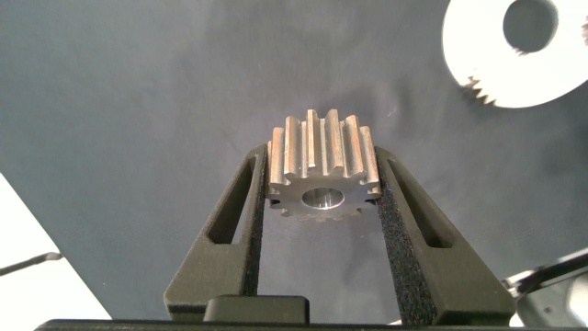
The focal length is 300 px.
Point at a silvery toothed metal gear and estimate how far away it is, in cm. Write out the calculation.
Location: (323, 178)
Edge pixels: (268, 165), (376, 165)
Span in the image = 376 − 268 = 108 px
Physical span ≈ 3.8 cm
Distance = focal length × physical span ÷ span in the image = 300 × 3.8 ÷ 108 = 10.6 cm
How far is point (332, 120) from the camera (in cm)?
11.0
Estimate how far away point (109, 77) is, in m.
0.319
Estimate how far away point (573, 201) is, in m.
0.294
